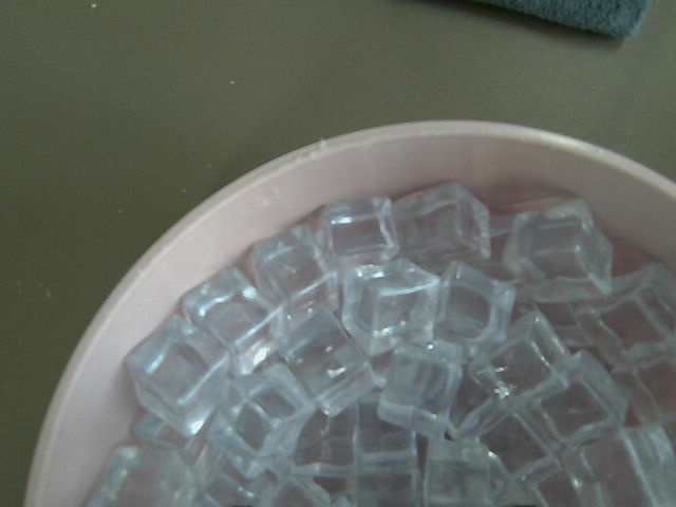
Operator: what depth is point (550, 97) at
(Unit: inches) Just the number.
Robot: 9
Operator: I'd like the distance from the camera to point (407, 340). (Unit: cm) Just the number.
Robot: 15
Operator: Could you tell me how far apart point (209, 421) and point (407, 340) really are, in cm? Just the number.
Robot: 7
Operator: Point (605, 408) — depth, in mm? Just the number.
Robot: 146
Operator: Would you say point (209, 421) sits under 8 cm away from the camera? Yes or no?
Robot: no
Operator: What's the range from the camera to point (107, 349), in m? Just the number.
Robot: 0.12
